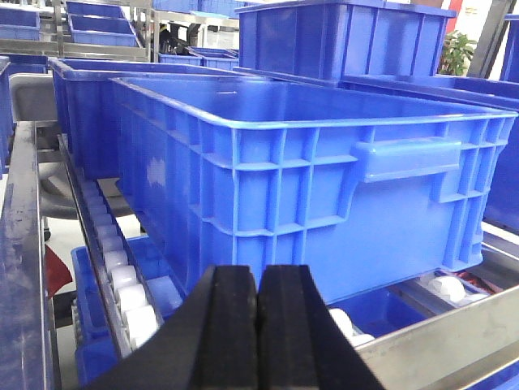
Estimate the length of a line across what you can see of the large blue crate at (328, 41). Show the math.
Actual span ≈ 50.5 cm
Edge pixels: (240, 41), (442, 41)
Apparent span = 442 − 240 = 202 px
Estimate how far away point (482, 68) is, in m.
1.024
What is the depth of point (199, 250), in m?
0.326
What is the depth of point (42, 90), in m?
0.919
